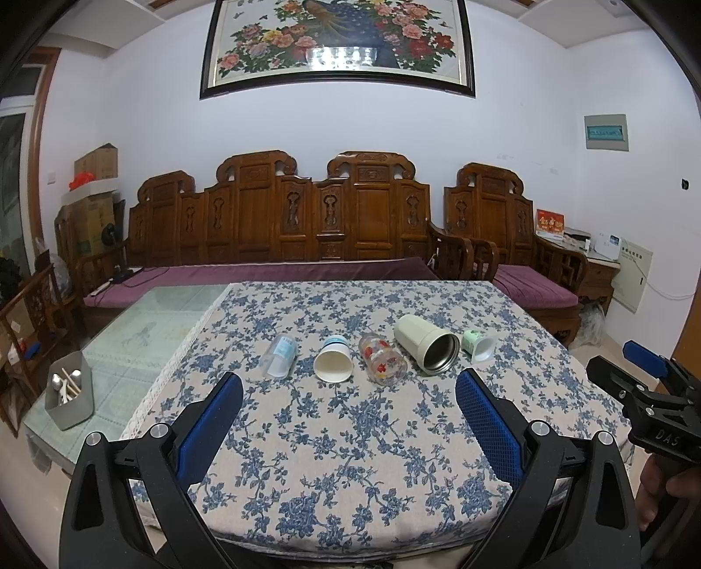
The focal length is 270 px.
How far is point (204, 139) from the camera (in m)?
1.351
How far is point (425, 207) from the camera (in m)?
1.522
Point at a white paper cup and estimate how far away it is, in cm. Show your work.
Pixel: (332, 364)
Edge pixels: (313, 362), (350, 356)
Size in the image = sqrt((350 - 313)^2 + (362 - 356)^2) = 37 px
Real size: about 6.7 cm
Distance from the camera = focal length * real size / size in the image = 270 * 6.7 / 37 = 48.9 cm
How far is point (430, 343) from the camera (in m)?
0.465
